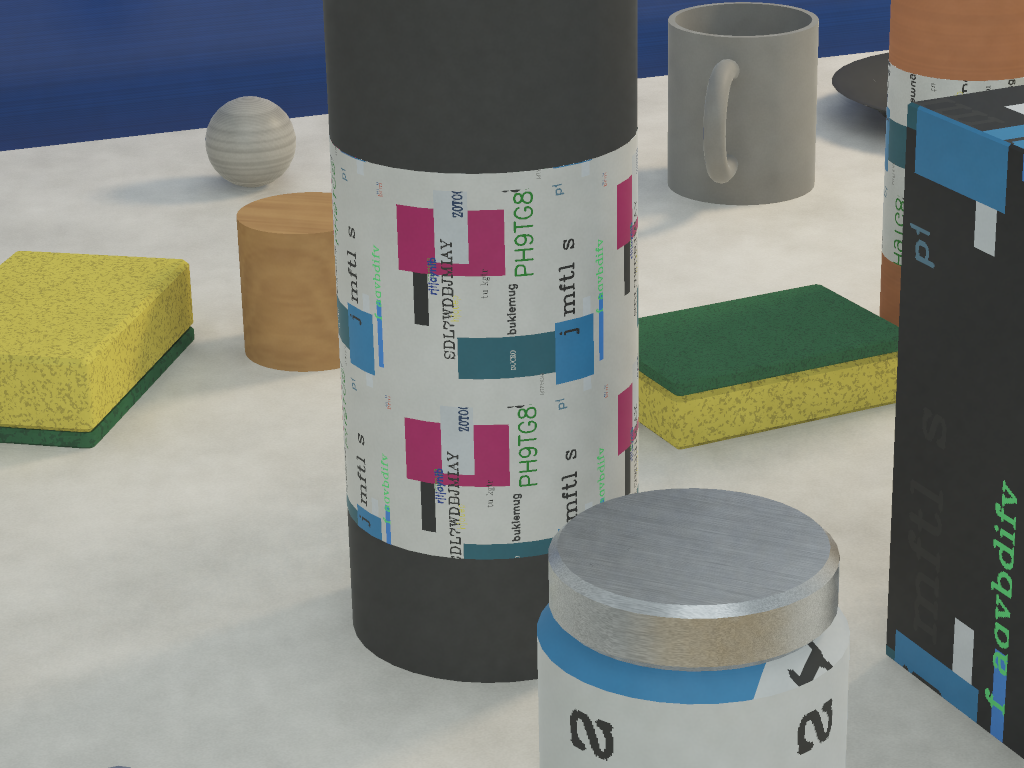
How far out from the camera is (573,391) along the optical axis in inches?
27.86

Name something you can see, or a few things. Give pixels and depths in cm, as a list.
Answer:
- sponge (85, 341): 90.7 cm

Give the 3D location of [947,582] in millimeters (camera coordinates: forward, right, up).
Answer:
(706, 122, -56)

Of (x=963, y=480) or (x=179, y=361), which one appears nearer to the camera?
(x=963, y=480)

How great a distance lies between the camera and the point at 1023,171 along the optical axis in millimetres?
639

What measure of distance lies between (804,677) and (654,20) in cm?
95.5

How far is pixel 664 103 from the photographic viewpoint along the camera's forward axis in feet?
4.322

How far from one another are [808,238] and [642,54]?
14.12 inches

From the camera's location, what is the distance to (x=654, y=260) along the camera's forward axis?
3.553 feet

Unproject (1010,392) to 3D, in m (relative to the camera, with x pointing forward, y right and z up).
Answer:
(0.661, 0.131, -0.002)

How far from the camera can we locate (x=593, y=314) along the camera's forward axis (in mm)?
704

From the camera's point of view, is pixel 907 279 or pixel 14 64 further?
pixel 14 64

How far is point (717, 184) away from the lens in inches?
45.34

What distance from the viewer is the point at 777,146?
1.145 metres

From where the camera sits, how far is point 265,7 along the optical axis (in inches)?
53.24

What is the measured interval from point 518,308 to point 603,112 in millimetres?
58

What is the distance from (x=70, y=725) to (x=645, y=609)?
26.4 cm

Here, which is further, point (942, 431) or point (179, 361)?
point (179, 361)
